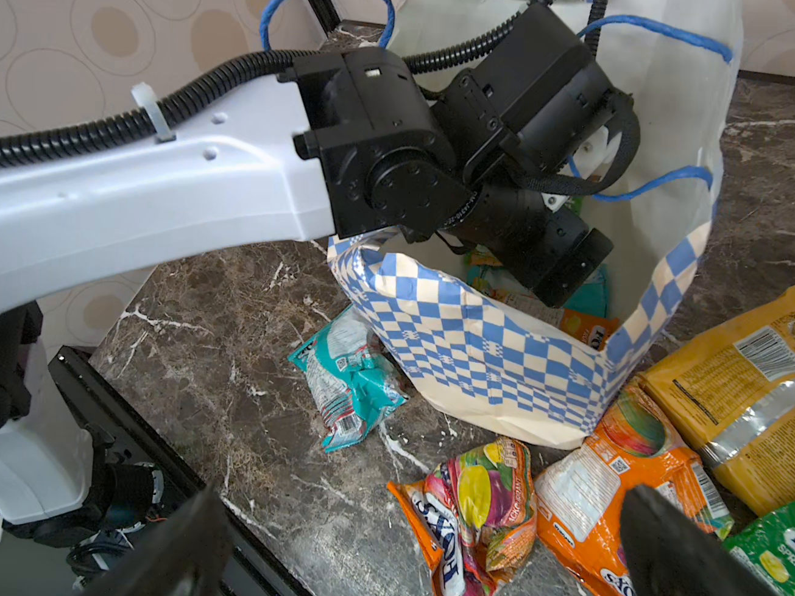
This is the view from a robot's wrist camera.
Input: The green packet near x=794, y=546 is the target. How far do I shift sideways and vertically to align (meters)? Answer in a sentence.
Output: Translate 0.254 m to the right and 0.192 m down.
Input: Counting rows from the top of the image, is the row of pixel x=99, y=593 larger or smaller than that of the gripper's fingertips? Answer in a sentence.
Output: The row number is larger for pixel x=99, y=593.
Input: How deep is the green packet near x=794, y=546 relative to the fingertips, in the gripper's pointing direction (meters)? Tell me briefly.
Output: Something like 0.115 m.
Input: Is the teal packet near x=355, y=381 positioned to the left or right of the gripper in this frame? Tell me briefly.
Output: Easy: left.
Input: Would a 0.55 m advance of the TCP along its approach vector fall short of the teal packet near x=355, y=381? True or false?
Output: false
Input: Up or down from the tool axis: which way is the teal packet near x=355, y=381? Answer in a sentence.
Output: To aim directly at the teal packet near x=355, y=381, the end effector must shift, in its own frame, down.
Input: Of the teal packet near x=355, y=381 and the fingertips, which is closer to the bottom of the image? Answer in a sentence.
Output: The fingertips are closer to the bottom edge than the teal packet near x=355, y=381.
